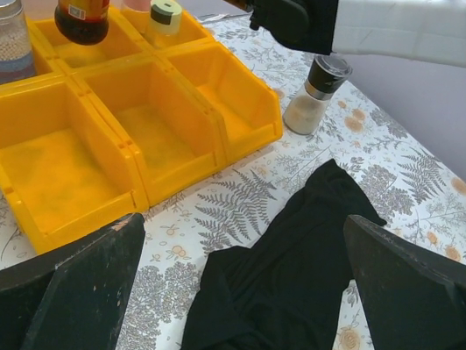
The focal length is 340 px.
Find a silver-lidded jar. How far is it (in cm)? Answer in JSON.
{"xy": [3, 58], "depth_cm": 37.2}
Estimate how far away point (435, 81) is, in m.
0.680
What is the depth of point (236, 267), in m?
0.393
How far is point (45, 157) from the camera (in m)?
0.417
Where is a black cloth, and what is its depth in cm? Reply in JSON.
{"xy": [260, 328], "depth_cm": 35.2}
